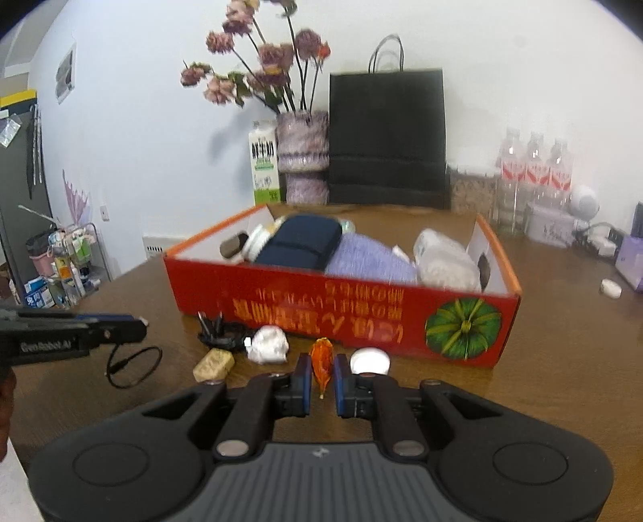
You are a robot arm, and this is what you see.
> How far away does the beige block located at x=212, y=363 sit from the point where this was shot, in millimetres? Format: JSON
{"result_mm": 225}
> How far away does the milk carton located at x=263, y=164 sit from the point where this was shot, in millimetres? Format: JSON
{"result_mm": 705}
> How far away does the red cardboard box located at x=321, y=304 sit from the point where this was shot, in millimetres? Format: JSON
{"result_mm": 235}
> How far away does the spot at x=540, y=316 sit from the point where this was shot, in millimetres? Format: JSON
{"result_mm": 271}
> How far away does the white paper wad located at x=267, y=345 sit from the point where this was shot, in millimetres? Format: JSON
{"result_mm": 237}
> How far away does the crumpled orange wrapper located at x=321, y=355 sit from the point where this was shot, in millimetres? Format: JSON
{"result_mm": 136}
